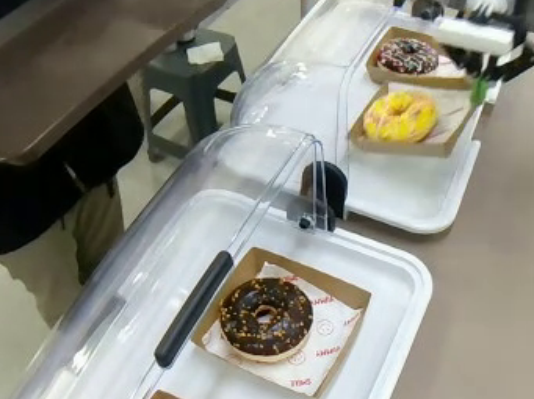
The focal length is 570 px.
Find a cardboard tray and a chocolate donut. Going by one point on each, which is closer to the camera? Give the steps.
Cardboard tray: at (378, 74), depth ≈ 79.5 cm
Chocolate donut: at (267, 316), depth ≈ 56.5 cm
Depths: 56.5 < 79.5
Answer: chocolate donut
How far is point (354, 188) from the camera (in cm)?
69.1
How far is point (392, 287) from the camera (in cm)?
61.2
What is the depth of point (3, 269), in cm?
165.9
